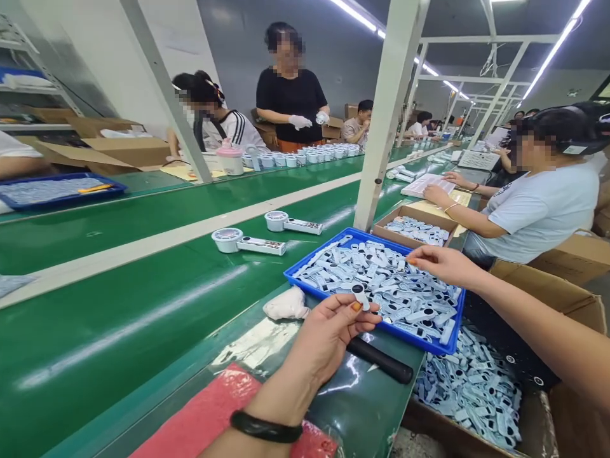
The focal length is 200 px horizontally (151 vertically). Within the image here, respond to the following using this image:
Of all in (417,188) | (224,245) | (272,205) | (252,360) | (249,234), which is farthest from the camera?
(417,188)

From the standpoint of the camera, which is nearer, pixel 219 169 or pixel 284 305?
pixel 284 305

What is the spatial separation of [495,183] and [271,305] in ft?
8.526

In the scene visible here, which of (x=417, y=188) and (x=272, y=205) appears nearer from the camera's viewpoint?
(x=272, y=205)

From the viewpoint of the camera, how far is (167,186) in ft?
3.157

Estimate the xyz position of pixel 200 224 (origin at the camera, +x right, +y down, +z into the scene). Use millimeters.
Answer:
(-272, -16, 662)

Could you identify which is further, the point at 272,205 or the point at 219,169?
the point at 219,169

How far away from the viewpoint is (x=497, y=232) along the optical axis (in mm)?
501

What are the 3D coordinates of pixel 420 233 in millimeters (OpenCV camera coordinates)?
(334, 17, 527)

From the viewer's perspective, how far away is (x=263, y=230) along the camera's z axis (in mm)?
654

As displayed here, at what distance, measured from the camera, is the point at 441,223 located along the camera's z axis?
527 mm

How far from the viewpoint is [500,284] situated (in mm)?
210

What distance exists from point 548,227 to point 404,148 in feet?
7.113

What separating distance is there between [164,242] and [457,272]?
62.9cm

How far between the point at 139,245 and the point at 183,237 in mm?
76

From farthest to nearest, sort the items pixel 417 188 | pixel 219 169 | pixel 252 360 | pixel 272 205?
pixel 219 169 > pixel 417 188 > pixel 272 205 > pixel 252 360

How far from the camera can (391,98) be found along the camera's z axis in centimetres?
28.8

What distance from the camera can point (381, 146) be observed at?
0.347m

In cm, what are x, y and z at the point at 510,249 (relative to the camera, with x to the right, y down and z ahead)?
(82.0, 11.0, 62.3)

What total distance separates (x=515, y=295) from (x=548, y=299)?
3.097 feet

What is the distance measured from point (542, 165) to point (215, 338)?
1003 millimetres

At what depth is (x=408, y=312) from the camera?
0.307 metres

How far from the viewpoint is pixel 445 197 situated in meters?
0.664
